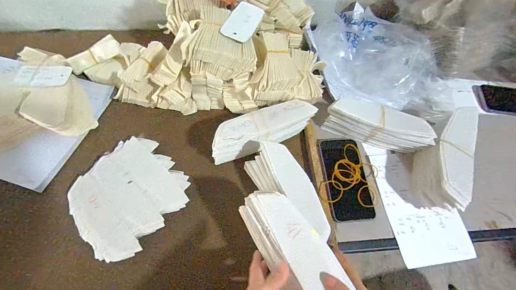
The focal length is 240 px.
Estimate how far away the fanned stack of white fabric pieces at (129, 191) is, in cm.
42.6
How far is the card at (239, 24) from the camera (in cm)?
43.5
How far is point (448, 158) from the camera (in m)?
0.403
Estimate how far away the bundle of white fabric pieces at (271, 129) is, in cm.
45.7
